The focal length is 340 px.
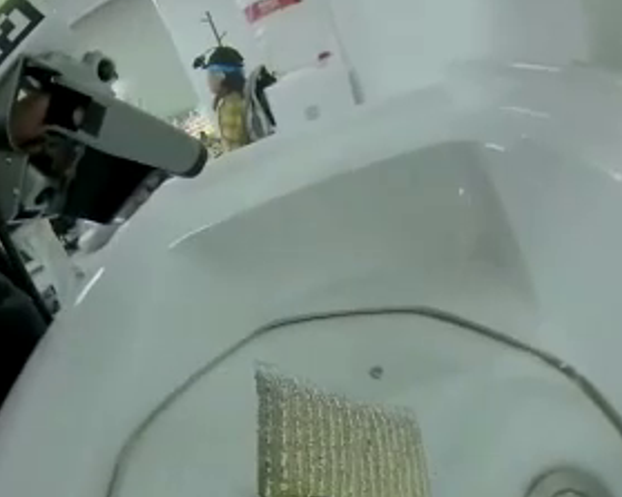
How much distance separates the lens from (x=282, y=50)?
1158 mm

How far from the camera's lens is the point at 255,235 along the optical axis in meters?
0.34

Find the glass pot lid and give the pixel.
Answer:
[502, 404]

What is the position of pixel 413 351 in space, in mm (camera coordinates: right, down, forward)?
(91, 86, 278)

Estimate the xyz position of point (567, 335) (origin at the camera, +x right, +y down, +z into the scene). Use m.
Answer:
(0.206, 0.058, 0.230)

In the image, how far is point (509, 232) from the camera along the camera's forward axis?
0.987 feet

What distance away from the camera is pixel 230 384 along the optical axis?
0.916 feet

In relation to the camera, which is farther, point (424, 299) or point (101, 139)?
point (424, 299)

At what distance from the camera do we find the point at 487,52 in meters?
0.42

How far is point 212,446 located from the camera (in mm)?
226

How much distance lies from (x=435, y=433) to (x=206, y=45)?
3.31 metres

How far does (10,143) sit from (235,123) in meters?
1.71

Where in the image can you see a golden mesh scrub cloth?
(339,440)

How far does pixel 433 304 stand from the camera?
0.32 meters

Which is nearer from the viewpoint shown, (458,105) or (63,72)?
(63,72)

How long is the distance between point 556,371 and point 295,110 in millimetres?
1170

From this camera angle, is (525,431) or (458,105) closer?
(525,431)

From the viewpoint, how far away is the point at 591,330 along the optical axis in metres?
0.21

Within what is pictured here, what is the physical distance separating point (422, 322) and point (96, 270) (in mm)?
300
